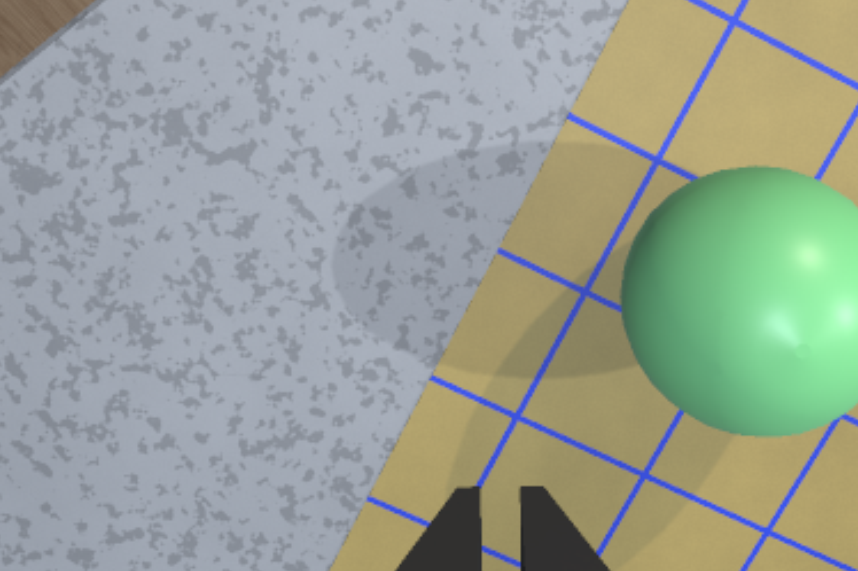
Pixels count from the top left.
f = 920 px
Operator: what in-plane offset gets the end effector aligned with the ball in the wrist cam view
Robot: 5.4 cm to the right, then 0.4 cm up
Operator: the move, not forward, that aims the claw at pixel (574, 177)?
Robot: 2.1 cm to the right, then 1.6 cm up
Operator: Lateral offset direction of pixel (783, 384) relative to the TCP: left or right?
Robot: right
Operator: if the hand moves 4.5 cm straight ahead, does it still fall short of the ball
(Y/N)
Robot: Y
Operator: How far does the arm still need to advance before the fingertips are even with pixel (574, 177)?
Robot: about 13.3 cm
